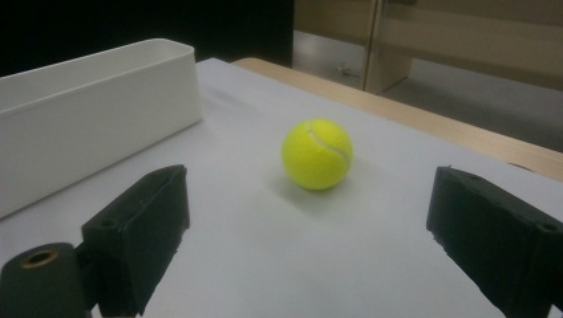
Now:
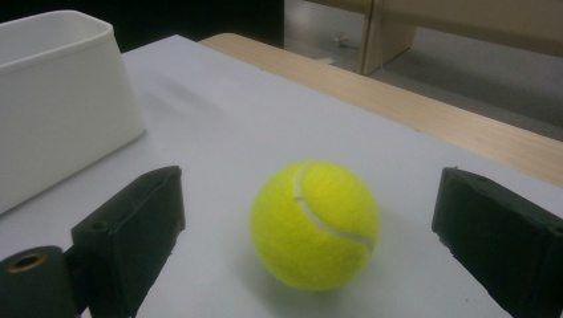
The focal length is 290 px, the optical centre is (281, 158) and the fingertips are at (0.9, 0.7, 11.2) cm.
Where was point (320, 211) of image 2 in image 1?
[320, 136]
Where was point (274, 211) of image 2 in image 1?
[296, 138]
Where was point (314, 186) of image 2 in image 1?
[317, 126]
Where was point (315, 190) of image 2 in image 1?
[318, 127]
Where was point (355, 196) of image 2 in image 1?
[338, 132]
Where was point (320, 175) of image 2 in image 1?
[320, 122]
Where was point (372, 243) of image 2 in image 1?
[347, 158]
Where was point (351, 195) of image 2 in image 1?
[336, 131]
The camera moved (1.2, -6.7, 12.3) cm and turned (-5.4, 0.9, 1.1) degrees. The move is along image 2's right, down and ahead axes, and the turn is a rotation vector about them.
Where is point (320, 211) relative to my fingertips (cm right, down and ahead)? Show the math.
In image 1: (320, 136)
Lens distortion: small
With the camera's turn undone = (320, 136) rotated by (5.4, -0.9, -1.1) degrees = (315, 108)
Parallax in y = 108 − 211 = -103 px
Pixels from centre = 108 − 158 = -50 px
Depth = (focal length × move down − pixels from centre × move ahead) / parallax = (290 × (-6.7) − (-50) × 12.3) / (-103) = (-1943 − (-615)) / (-103) = -1328 / (-103) = 12.9 cm
Right of the camera = (x − centre x) × depth / focal length = (320 − 281) × 12.9 / 290 = 1.7 cm
Down from the camera = (y − centre y) × depth / focal length = (211 − 158) × 12.9 / 290 = 2.4 cm
From the fingertips = (right, down, depth) − fingertips = (1.7, 2.4, 12.9) − (0.9, 0.7, 11.2) = (0.8, 1.7, 1.7) cm
Between the fingers? no
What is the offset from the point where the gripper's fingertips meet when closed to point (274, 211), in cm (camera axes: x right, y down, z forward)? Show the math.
In image 1: (296, 138)
Lens distortion: small
With the camera's turn undone = (296, 138) rotated by (5.4, -0.9, -1.1) degrees = (291, 110)
Parallax in y = 110 − 211 = -101 px
Pixels from centre = 110 − 158 = -48 px
Depth = (focal length × move down − pixels from centre × move ahead) / parallax = (290 × (-6.7) − (-48) × 12.3) / (-101) = (-1943 − (-590.4)) / (-101) = -1352.6 / (-101) = 13.4 cm
Right of the camera = (x − centre x) × depth / focal length = (274 − 281) × 13.4 / 290 = -0.3 cm
Down from the camera = (y − centre y) × depth / focal length = (211 − 158) × 13.4 / 290 = 2.4 cm
From the fingertips = (right, down, depth) − fingertips = (-0.3, 2.4, 13.4) − (0.9, 0.7, 11.2) = (-1.2, 1.7, 2.2) cm
Between the fingers? no
